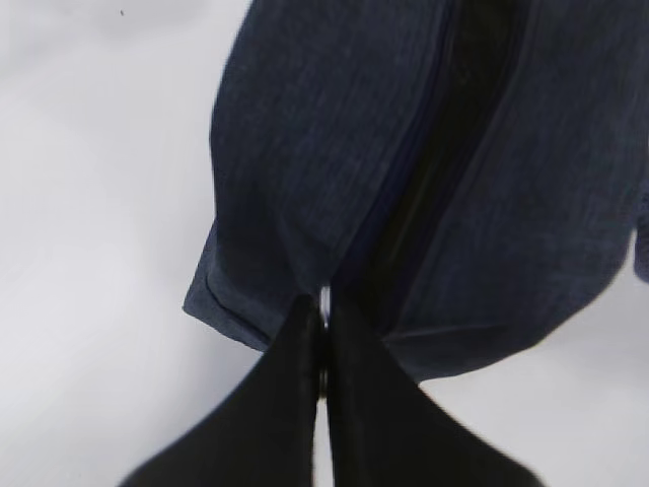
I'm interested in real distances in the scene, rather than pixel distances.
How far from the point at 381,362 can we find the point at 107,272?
268 millimetres

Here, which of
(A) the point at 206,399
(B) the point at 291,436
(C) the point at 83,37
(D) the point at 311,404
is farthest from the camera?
(C) the point at 83,37

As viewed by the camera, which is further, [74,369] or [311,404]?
[74,369]

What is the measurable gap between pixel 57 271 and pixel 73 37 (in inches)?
7.01

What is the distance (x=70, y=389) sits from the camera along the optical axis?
0.288 meters

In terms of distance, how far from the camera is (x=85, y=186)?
335 mm

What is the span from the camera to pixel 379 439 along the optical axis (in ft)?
0.215

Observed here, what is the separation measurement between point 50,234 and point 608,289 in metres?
0.364

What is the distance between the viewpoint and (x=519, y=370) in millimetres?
309

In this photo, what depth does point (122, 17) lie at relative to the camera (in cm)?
37.8

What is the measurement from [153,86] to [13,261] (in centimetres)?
14.8

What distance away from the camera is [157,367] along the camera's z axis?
0.294 meters

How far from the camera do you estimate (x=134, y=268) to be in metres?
0.314

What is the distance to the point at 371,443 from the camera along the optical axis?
65mm

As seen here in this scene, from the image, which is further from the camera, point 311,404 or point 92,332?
point 92,332

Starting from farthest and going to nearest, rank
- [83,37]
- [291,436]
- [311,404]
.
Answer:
[83,37] > [311,404] > [291,436]

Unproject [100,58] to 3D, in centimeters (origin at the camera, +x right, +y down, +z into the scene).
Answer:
(-16.4, -12.1, 36.4)

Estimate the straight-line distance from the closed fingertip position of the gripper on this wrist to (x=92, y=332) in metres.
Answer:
0.229

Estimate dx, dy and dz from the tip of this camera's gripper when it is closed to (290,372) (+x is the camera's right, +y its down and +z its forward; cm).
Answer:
(-0.5, 0.0, -3.6)

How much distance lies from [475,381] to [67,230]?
0.899ft

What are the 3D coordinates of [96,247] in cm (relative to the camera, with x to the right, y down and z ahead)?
(-14.6, 1.4, 31.9)

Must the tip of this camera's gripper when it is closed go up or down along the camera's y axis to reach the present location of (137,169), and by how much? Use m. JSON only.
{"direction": "up", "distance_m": 0.062}

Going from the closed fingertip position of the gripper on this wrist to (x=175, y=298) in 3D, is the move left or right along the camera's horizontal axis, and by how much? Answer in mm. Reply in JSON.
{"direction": "left", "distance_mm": 92}

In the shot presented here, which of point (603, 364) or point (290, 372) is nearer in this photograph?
point (290, 372)

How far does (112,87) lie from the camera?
35.7 cm

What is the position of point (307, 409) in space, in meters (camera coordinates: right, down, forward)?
(-0.003, 0.029, 0.079)
